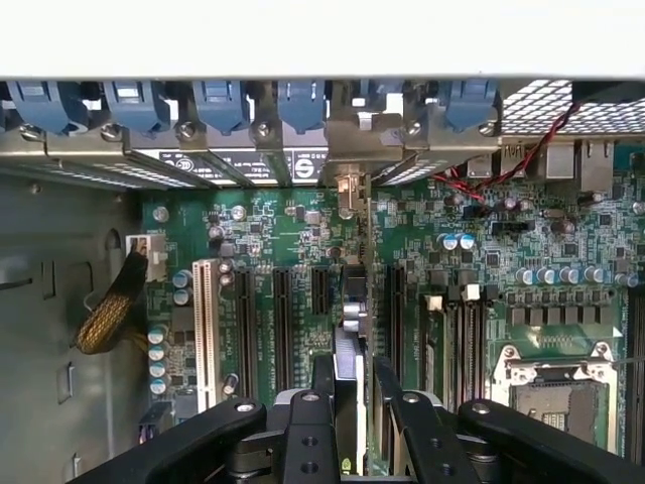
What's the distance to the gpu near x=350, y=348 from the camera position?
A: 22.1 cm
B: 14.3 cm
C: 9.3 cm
B

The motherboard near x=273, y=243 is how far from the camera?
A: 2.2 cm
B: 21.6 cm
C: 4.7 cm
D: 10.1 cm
B

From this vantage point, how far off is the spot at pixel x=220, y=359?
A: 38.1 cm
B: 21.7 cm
B

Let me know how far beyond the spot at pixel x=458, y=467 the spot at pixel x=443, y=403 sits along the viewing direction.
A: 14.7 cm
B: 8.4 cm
A

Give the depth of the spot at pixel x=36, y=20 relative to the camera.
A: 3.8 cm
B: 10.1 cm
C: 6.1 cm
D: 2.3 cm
C

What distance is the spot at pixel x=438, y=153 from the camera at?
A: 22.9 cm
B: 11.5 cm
B

